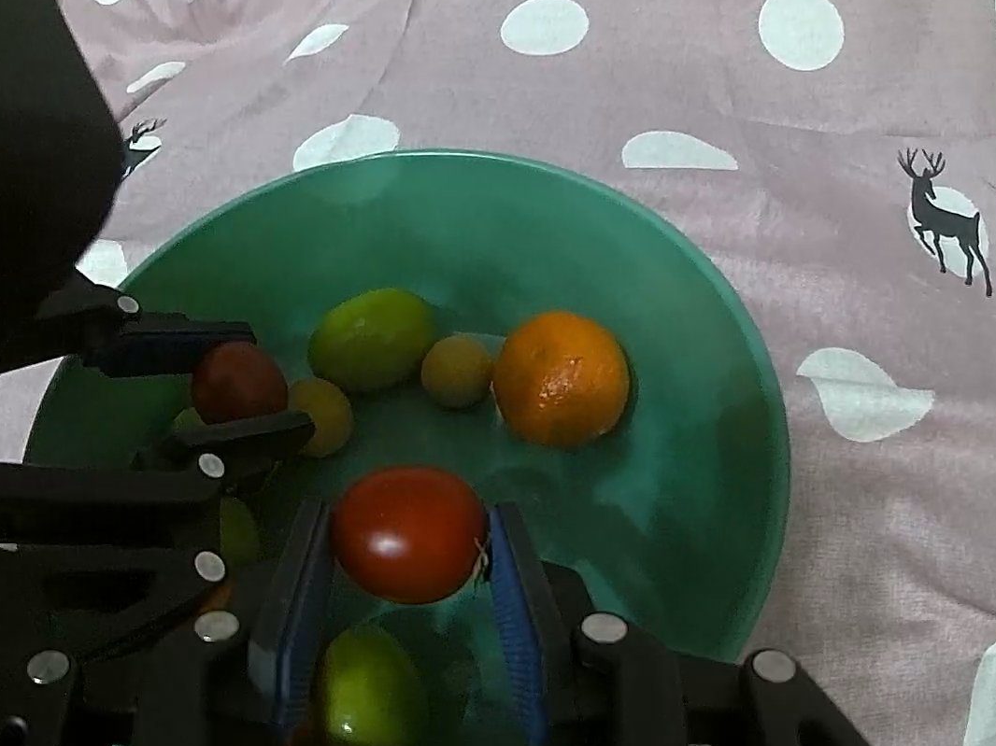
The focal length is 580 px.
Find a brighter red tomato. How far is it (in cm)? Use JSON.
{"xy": [409, 529], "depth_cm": 10.6}
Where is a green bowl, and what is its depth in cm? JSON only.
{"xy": [669, 513], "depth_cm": 15.9}
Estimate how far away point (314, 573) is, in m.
0.10
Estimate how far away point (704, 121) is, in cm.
30.6
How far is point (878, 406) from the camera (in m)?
0.17
